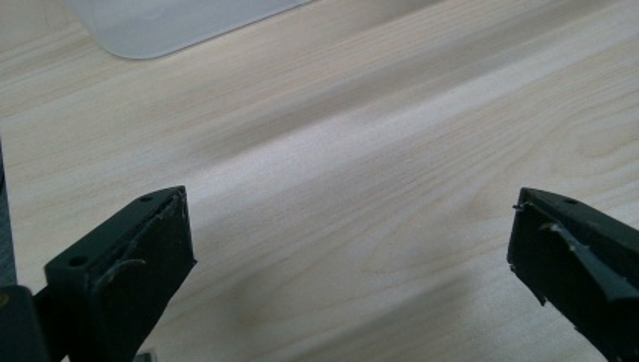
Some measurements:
Could you estimate how far the spot at pixel (199, 115) is from the camera (millimeters)? -> 141 millimetres
Tell me whether the spot at pixel (288, 76) is closer to the camera than the spot at pixel (386, 255). (Y/N) -> N
How far from the spot at pixel (430, 180) is the spot at pixel (455, 169) (millimeters)? -> 12 millimetres
Which is the far one, the spot at pixel (79, 85) or the spot at pixel (395, 279)? -> the spot at pixel (79, 85)
Depth of the spot at pixel (430, 180) from the viewer (millimeters)? -> 129 millimetres
dist the spot at pixel (199, 115) to the spot at pixel (395, 279) (millimeters)? -> 104 millimetres
What is the true 3D distance from the spot at pixel (79, 85) to the spot at pixel (386, 255) (millimeters)? -> 155 millimetres
